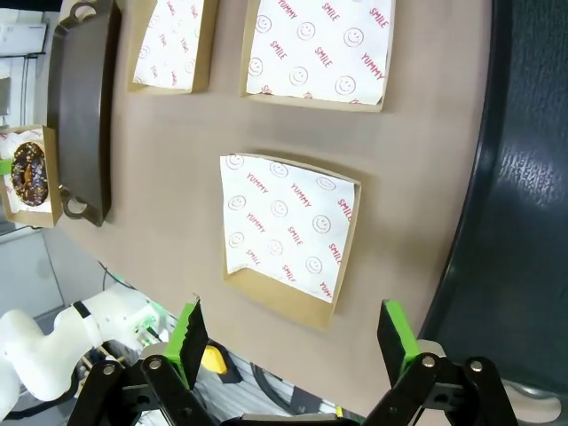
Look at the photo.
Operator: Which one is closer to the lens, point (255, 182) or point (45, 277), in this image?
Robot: Of point (255, 182) and point (45, 277), nearest the camera position is point (255, 182).
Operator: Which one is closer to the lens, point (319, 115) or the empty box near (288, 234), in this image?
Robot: Of point (319, 115) and the empty box near (288, 234), nearest the camera position is point (319, 115).
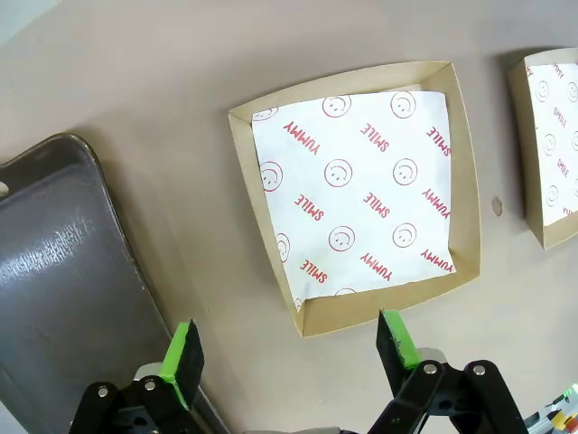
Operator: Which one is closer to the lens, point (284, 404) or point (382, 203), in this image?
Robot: Of point (284, 404) and point (382, 203), nearest the camera position is point (382, 203).
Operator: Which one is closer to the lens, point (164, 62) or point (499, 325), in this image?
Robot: Of point (164, 62) and point (499, 325), nearest the camera position is point (164, 62).
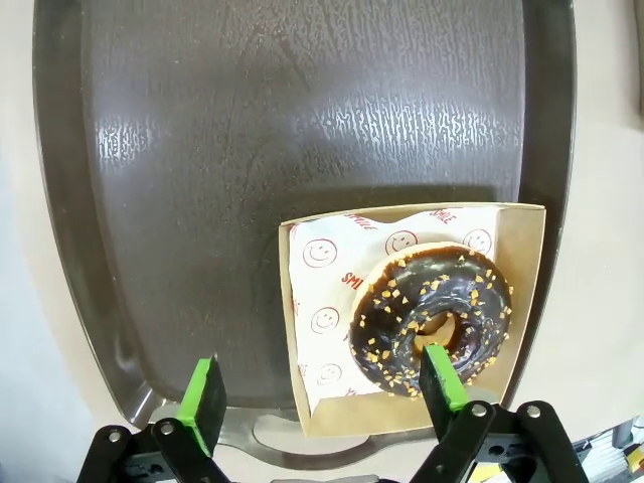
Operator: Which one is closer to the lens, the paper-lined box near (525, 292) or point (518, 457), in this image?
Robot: Of the paper-lined box near (525, 292) and point (518, 457), nearest the camera position is point (518, 457).
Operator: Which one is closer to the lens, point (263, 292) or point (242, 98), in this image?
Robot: Of point (263, 292) and point (242, 98), nearest the camera position is point (242, 98).
